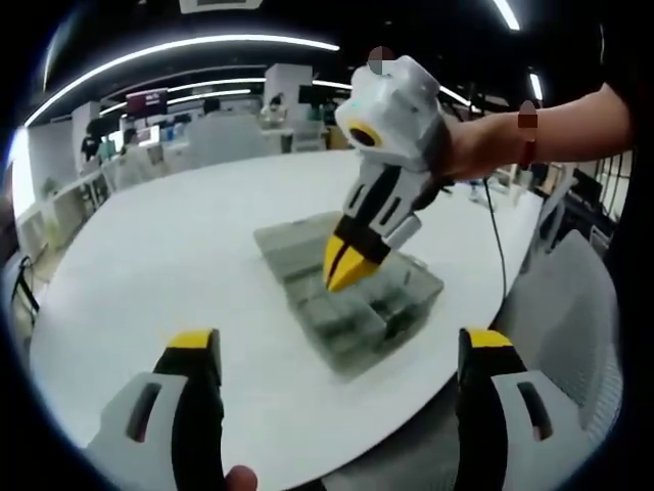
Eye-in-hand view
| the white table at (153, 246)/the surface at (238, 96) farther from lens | The surface at (238, 96). |
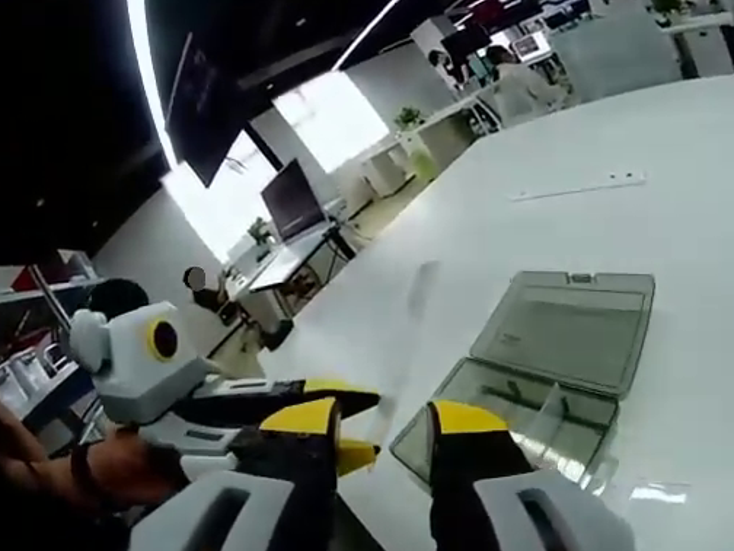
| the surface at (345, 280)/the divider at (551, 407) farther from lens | The surface at (345, 280). |
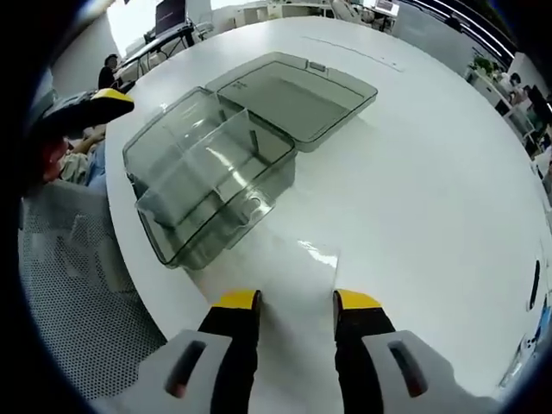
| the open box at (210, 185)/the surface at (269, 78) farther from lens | The surface at (269, 78). |
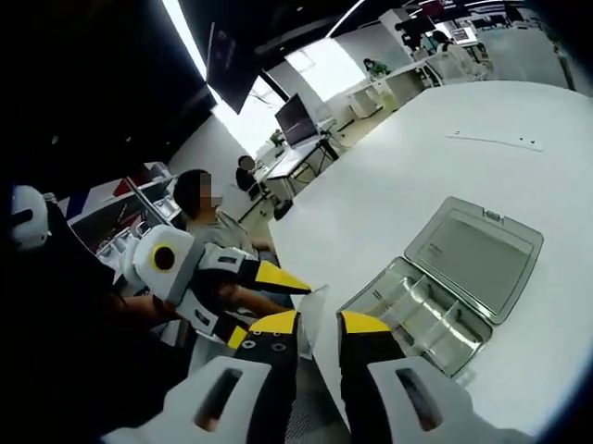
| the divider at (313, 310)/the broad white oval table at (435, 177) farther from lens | The broad white oval table. |
